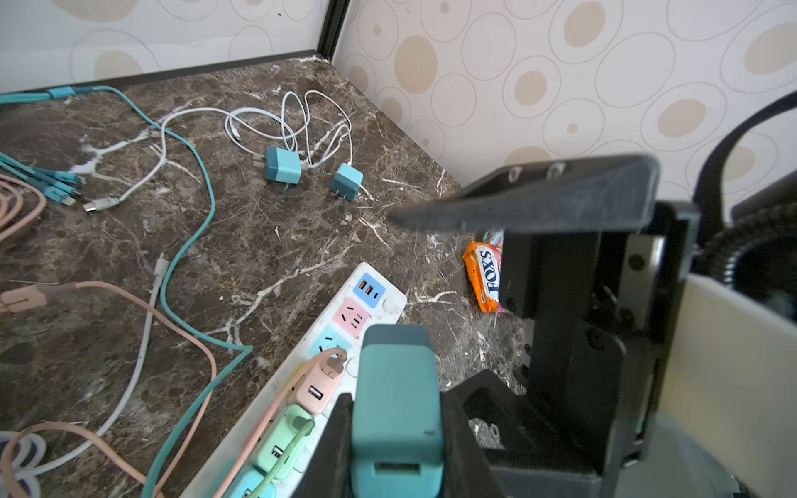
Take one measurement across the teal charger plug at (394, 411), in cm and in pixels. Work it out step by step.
Real span ≈ 2.4 cm
Endpoints: (353, 411), (440, 411)
Span in pixels = 440 − 353 = 87 px
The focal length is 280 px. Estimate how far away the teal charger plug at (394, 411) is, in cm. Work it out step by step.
Depth = focal length × real span / span in pixels = 280 × 2.4 / 87 = 7.7 cm
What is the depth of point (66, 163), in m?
0.285
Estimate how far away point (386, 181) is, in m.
0.519
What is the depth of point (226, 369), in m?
0.261
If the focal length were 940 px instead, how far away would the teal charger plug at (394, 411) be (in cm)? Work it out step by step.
Depth = focal length × real span / span in pixels = 940 × 2.4 / 87 = 25.9 cm
